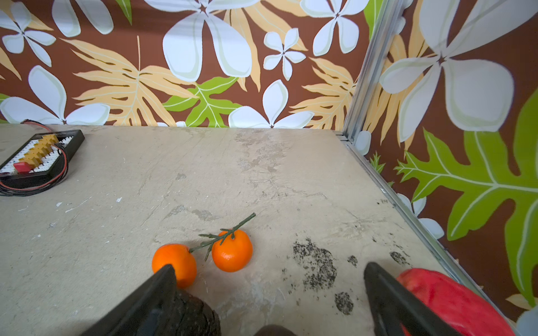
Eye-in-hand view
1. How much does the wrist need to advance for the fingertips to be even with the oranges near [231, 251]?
Approximately 0.074 m.
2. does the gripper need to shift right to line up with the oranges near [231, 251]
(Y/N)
N
